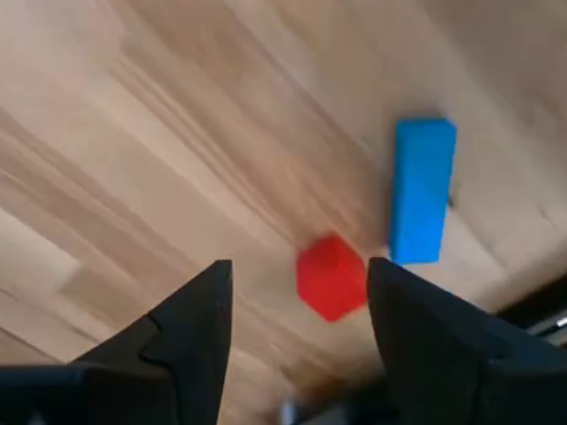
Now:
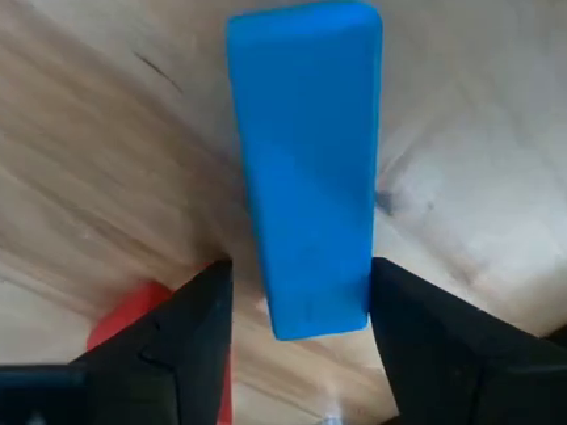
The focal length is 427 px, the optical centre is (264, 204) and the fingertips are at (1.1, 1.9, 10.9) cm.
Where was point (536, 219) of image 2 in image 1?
[524, 217]
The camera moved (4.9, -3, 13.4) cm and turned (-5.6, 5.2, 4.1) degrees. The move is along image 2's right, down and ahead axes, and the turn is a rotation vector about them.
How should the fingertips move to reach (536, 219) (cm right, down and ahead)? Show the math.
Match in image 1: (524, 217)
Lens distortion: small
Corrected for the turn = (524, 217) rotated by (5.6, -5.2, -4.1) degrees = (473, 159)
Disparity in x = 473 - 536 = -63 px
Pixels from centre = 473 - 264 = 209 px
Depth = (focal length * move right - pixels from centre * move ahead) / disparity = (427 * 4.9 - 209 * 13.4) / (-63) = (2092.3 - 2800.6) / (-63) = -708.3 / (-63) = 11.2 cm
Right of the camera = (x - centre x) * depth / focal length = (536 - 264) * 11.2 / 427 = 7.1 cm
Down from the camera = (y - centre y) * depth / focal length = (219 - 204) * 11.2 / 427 = 0.4 cm
From the fingertips = (right, down, depth) - fingertips = (7.1, 0.4, 11.2) - (1.1, 1.9, 10.9) = (6.0, -1.5, 0.3) cm
If I closed now, would that point be between the fingertips? no
